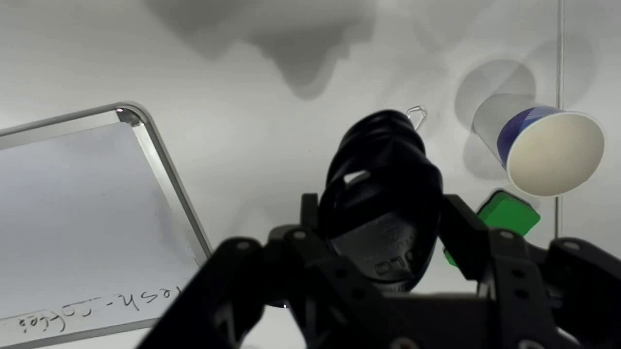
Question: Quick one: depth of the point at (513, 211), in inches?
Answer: around 15.4 inches

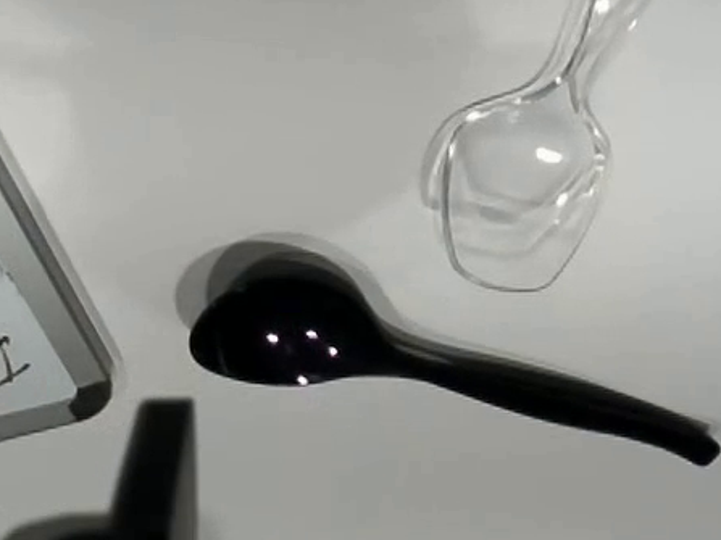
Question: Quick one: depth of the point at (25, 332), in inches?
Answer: around 16.8 inches

